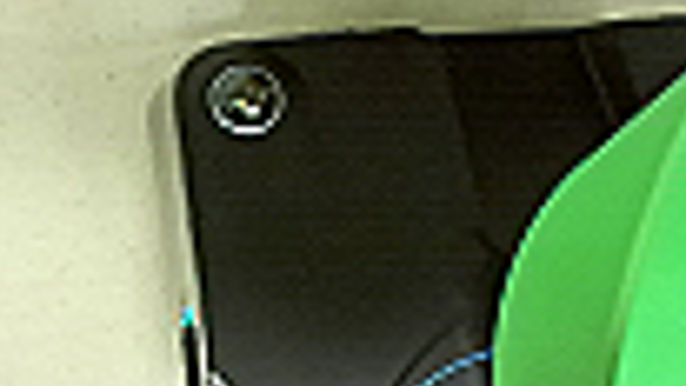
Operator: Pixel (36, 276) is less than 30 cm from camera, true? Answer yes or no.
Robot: No.
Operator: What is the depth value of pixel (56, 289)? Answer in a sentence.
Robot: The camera is 71.9 cm from pixel (56, 289).
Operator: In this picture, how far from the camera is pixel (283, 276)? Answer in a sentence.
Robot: It's roughly 44.5 cm from the lens.
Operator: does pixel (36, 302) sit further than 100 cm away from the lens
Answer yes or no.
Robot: No.
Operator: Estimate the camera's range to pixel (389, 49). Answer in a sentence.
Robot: It's about 50.2 cm away.
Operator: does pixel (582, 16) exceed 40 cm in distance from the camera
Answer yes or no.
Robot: Yes.
